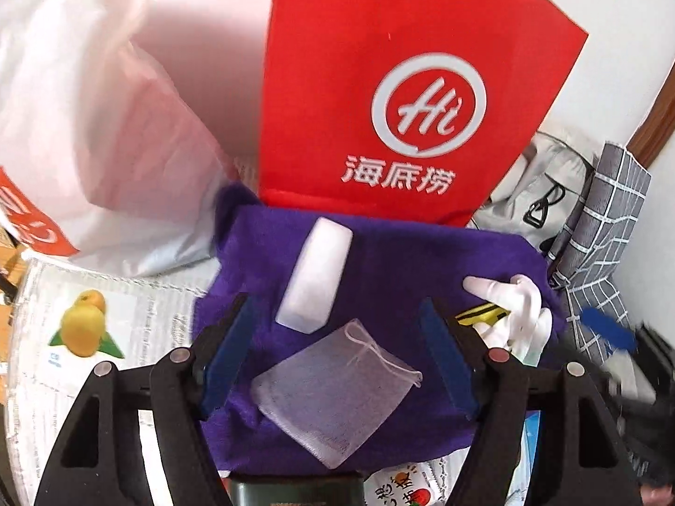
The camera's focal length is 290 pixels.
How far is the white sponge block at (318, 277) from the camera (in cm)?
20.1
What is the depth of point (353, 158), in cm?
21.2
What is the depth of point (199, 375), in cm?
6.5
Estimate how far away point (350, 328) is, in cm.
22.5
